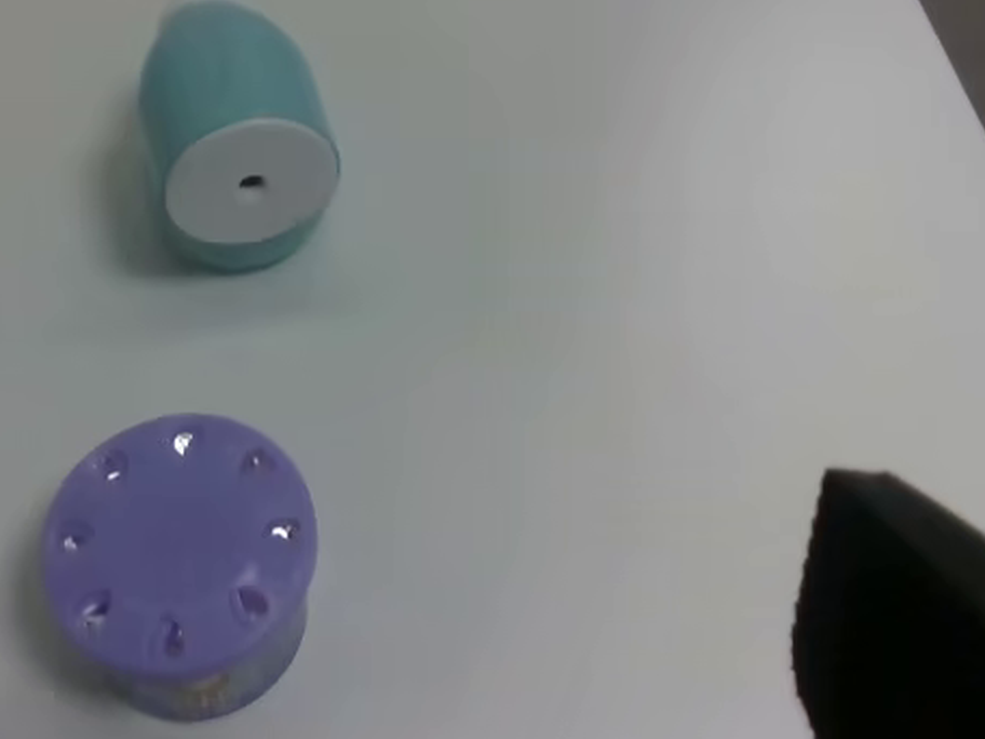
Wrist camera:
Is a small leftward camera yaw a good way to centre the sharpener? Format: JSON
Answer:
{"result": "yes"}
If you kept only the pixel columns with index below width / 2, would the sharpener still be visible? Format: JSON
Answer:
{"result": "yes"}
